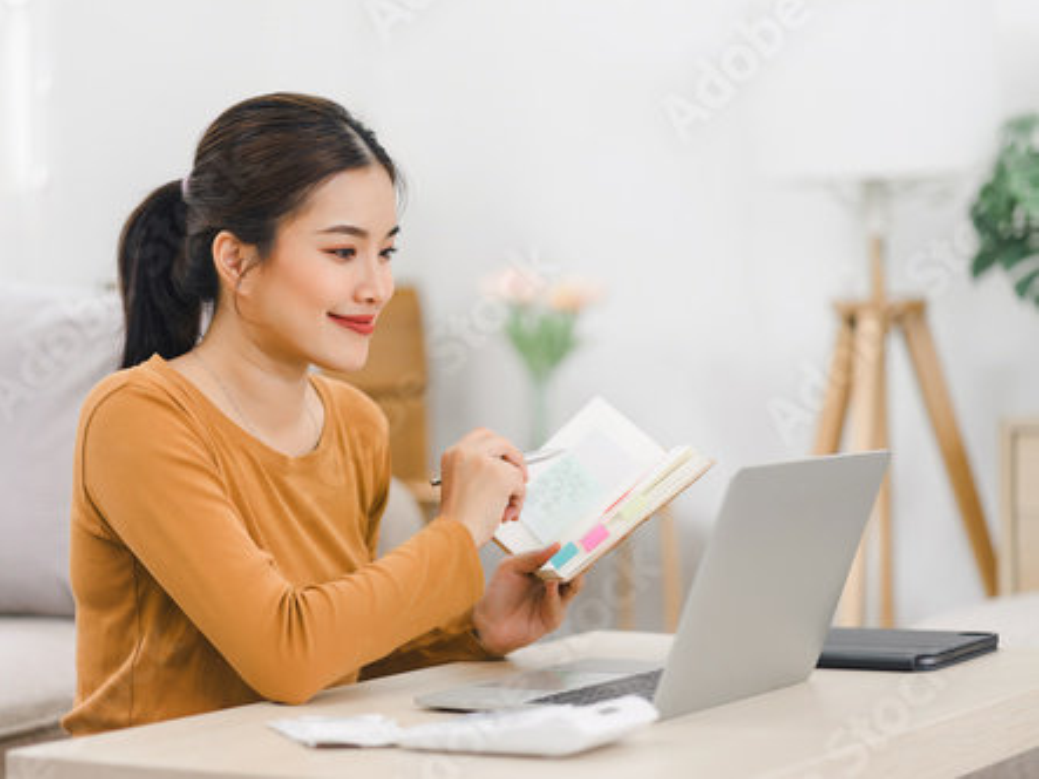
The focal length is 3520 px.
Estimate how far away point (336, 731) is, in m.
3.207
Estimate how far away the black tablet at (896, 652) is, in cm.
376.3
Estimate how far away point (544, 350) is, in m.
5.682
